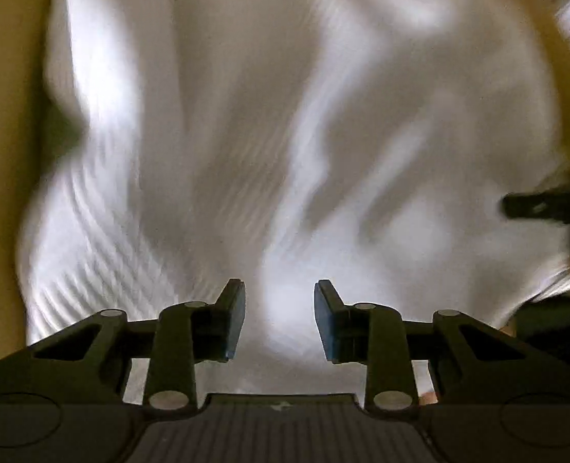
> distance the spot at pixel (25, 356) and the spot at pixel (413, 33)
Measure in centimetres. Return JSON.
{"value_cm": 30.0}
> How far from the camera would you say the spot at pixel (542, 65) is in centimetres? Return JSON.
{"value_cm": 26.2}
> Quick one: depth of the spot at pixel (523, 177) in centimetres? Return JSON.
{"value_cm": 26.1}
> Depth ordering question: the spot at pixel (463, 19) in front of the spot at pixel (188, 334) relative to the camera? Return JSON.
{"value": false}
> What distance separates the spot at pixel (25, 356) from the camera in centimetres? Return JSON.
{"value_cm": 6.6}
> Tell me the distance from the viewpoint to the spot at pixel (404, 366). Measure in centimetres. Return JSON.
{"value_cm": 7.4}
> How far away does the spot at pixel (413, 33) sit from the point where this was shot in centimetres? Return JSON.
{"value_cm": 25.3}
